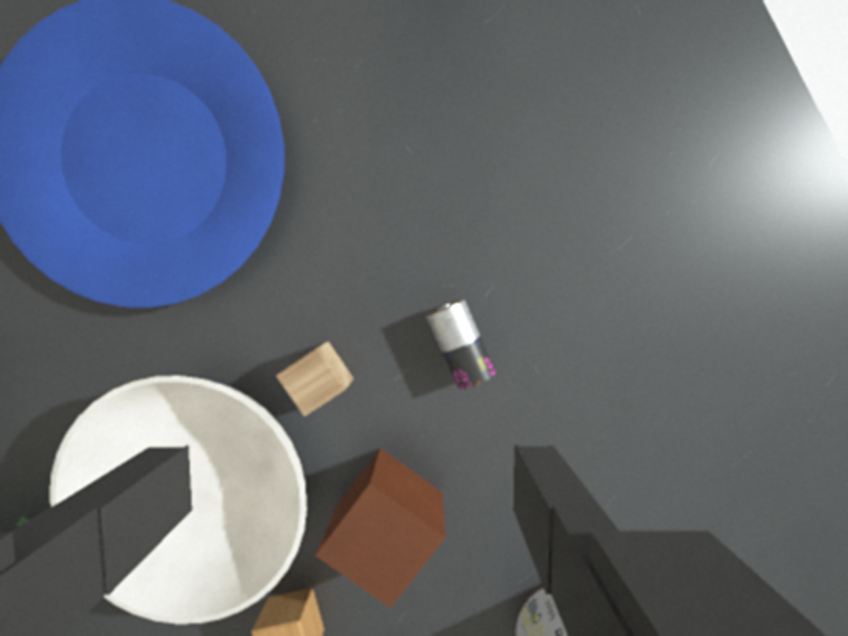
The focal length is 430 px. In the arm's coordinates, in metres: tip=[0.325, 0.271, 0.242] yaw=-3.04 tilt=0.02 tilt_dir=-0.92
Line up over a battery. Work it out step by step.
Battery: at (461, 345)
Where the gripper would land: (394, 368)
Error right in the image ≈ 0.042 m
Error up in the image ≈ 0.019 m
Image right, in the arm's axes = (cos(yaw), sin(yaw)) = (cos(-3.04), sin(-3.04)) = (-0.995, -0.101)
Image up, in the arm's axes = (-sin(yaw), cos(yaw)) = (0.101, -0.995)
Move = error right × image right + error up × image up = 0.042 × (-0.995, -0.101) + 0.019 × (0.101, -0.995) = (-0.040, -0.023) m
Goal = tip + move = (0.325, 0.271) + (-0.040, -0.023) = (0.285, 0.248) m
Length of the move = √((-0.040)² + (-0.023)²) = 0.046 m
Lined up to begin with (within 0.02 m)? 0.046 ≥ 0.02, so no
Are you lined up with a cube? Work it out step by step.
Cube: at (385, 529)
Where the gripper would land: (394, 368)
Error right in the image ≈ -0.002 m
Error up in the image ≈ -0.080 m
Image right, in the arm's axes = (cos(yaw), sin(yaw)) = (cos(-3.04), sin(-3.04)) = (-0.995, -0.101)
Image up, in the arm's axes = (-sin(yaw), cos(yaw)) = (0.101, -0.995)
Move = error right × image right + error up × image up = -0.002 × (-0.995, -0.101) + (-0.080) × (0.101, -0.995) = (-0.006, 0.080) m
Goal = tip + move = (0.325, 0.271) + (-0.006, 0.080) = (0.319, 0.351) m
Length of the move = √((-0.006)² + 0.080²) = 0.080 m
Lined up (within 0.02 m)? 0.080 ≥ 0.02, so no
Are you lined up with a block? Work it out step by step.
Block: at (315, 378)
Where the gripper would land: (394, 368)
Error right in the image ≈ -0.045 m
Error up in the image ≈ 0.000 m
Image right, in the arm's axes = (cos(yaw), sin(yaw)) = (cos(-3.04), sin(-3.04)) = (-0.995, -0.101)
Image up, in the arm's axes = (-sin(yaw), cos(yaw)) = (0.101, -0.995)
Move = error right × image right + error up × image up = -0.045 × (-0.995, -0.101) + 0.000 × (0.101, -0.995) = (0.045, 0.005) m
Goal = tip + move = (0.325, 0.271) + (0.045, 0.005) = (0.370, 0.276) m
Length of the move = √(0.045² + 0.005²) = 0.045 m
Lined up (within 0.02 m)? 0.045 ≥ 0.02, so no
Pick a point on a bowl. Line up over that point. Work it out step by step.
Bowl: at (229, 494)
Where the gripper would land: (394, 368)
Error right in the image ≈ -0.112 m
Error up in the image ≈ -0.085 m
Image right, in the arm's axes = (cos(yaw), sin(yaw)) = (cos(-3.04), sin(-3.04)) = (-0.995, -0.101)
Image up, in the arm's axes = (-sin(yaw), cos(yaw)) = (0.101, -0.995)
Move = error right × image right + error up × image up = -0.112 × (-0.995, -0.101) + (-0.085) × (0.101, -0.995) = (0.103, 0.096) m
Goal = tip + move = (0.325, 0.271) + (0.103, 0.096) = (0.428, 0.367) m
Length of the move = √(0.103² + 0.096²) = 0.141 m
Lined up to begin with (within 0.02 m)? 0.141 ≥ 0.02, so no
